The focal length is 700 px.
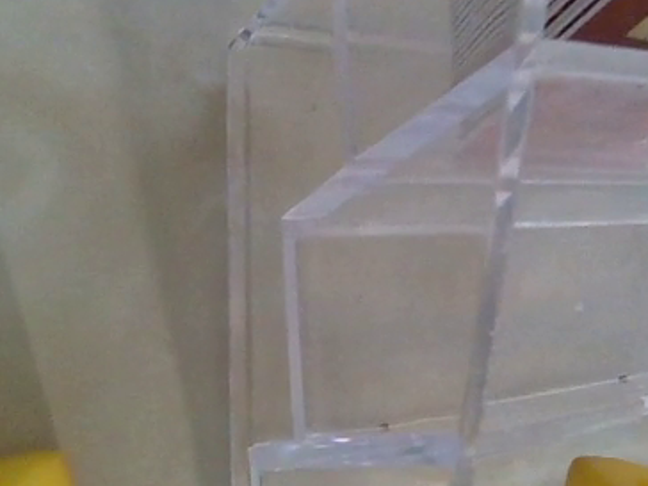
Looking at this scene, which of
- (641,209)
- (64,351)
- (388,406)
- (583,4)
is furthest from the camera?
(641,209)

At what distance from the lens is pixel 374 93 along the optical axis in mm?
112

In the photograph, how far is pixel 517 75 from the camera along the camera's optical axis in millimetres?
56

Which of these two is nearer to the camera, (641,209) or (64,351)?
(64,351)

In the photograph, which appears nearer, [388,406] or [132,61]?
[132,61]

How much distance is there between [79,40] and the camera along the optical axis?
0.301ft

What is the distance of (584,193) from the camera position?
13.4 cm

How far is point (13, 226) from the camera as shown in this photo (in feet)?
0.295

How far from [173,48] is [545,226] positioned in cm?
7.5

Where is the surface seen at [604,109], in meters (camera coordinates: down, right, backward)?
(-0.013, 0.026, -0.066)

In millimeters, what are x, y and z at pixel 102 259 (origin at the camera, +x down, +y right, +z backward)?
(2, -30, -95)

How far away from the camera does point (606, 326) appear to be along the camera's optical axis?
0.462ft

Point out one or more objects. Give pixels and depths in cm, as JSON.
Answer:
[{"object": "tray", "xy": [378, 319], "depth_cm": 11.7}]

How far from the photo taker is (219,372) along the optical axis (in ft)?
0.344

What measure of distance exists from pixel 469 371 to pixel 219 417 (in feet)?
0.153

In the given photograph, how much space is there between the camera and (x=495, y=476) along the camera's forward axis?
0.131 metres

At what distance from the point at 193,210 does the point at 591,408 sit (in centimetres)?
9.1
